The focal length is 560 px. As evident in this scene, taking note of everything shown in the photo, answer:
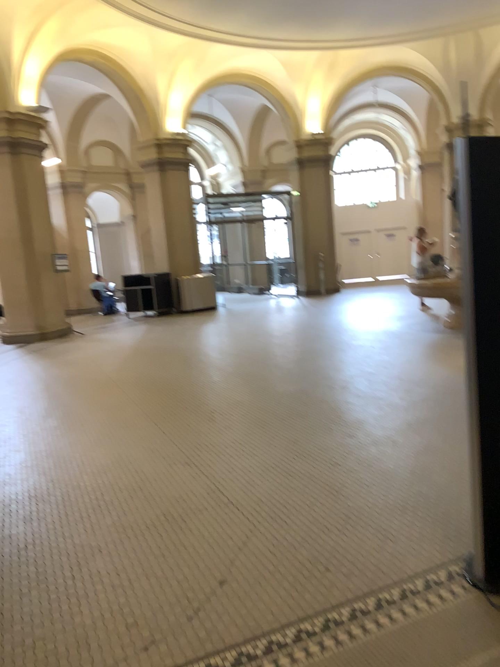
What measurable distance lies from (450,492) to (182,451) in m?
1.98

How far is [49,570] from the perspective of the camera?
107 inches

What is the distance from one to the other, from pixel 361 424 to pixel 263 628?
2.53m

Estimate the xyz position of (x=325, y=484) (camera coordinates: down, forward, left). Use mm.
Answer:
(954, 3461, -465)

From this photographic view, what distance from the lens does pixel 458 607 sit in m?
2.21

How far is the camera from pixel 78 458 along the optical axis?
4266mm

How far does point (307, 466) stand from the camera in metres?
3.78

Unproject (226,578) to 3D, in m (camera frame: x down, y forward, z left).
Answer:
(1.13, 2.53, 0.11)

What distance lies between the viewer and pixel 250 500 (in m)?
3.32

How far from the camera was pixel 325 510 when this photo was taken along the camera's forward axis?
312 centimetres

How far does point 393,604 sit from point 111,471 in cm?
231

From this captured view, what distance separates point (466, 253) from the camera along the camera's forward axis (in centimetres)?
212

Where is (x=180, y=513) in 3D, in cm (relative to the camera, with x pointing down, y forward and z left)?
(105, 322, 41)

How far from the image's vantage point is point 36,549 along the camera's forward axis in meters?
2.94

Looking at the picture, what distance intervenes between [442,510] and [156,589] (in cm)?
156

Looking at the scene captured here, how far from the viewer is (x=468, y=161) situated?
82.4 inches

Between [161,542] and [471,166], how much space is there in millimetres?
2306
